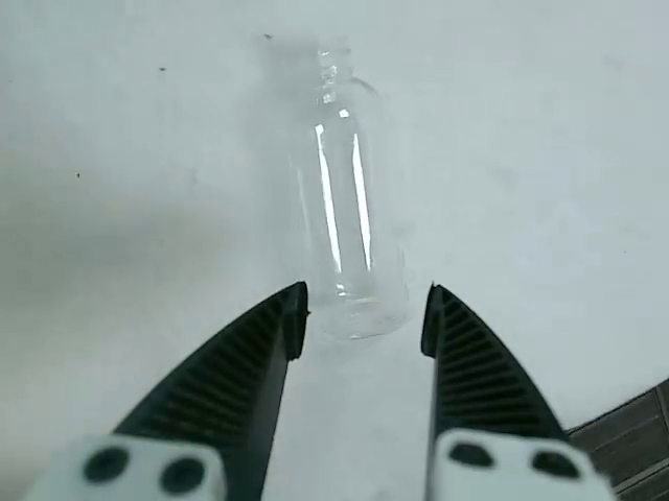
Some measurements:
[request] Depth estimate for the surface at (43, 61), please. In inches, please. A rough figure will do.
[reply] Approximately 8in.
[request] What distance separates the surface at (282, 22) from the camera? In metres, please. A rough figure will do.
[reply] Approximately 0.20m.
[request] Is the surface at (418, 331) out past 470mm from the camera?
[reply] No.
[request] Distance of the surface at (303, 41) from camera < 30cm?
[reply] Yes.
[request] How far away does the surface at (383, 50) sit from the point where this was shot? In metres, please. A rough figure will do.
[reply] Approximately 0.20m.
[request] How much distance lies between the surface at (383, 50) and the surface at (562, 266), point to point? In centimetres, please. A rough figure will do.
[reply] Approximately 13cm.
